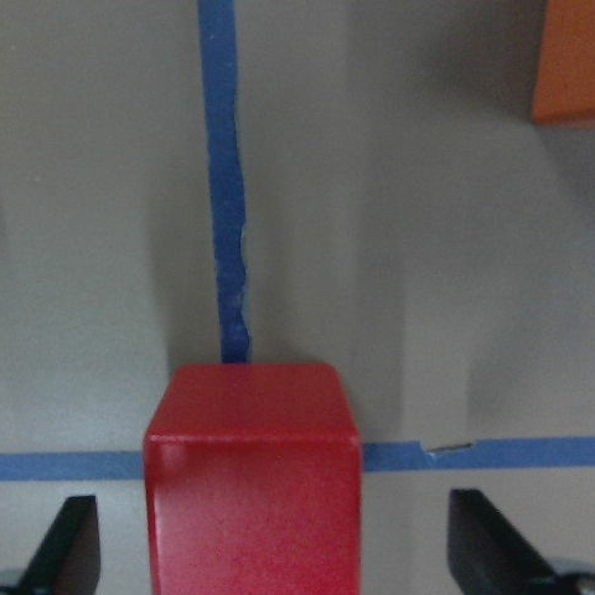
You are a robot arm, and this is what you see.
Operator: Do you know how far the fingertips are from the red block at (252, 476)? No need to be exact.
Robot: ~4 centimeters
